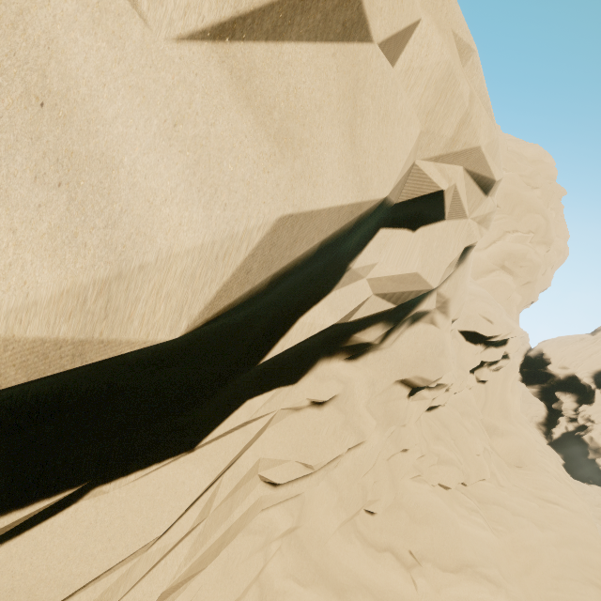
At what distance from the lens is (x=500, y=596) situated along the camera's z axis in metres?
10.3

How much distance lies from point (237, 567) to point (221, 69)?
7806 millimetres

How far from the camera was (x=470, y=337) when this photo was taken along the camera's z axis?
44.0 ft

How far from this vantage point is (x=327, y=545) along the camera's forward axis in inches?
323

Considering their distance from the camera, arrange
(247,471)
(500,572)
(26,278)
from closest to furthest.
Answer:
1. (26,278)
2. (247,471)
3. (500,572)

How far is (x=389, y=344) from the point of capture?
6.60 metres

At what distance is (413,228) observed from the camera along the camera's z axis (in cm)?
431

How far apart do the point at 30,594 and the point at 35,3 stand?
4.17 meters

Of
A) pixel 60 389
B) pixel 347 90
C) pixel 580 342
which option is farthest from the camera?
pixel 580 342

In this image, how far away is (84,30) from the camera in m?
1.18

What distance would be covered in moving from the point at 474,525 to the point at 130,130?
1638cm

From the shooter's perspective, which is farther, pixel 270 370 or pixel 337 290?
pixel 270 370

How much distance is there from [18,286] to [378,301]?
14.0ft

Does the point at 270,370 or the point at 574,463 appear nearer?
the point at 270,370

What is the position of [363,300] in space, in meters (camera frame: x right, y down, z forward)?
(0.91, 0.01, 4.32)

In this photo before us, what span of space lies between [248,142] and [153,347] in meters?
1.30

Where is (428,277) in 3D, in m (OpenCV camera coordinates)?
(1.98, -0.35, 4.64)

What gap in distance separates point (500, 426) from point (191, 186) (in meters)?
22.1

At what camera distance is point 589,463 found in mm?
59281

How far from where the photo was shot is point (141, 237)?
1257mm

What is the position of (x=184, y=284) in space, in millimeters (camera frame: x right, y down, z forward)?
(-552, -78, 1431)

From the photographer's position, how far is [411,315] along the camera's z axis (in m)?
6.31

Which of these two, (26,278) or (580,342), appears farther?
(580,342)
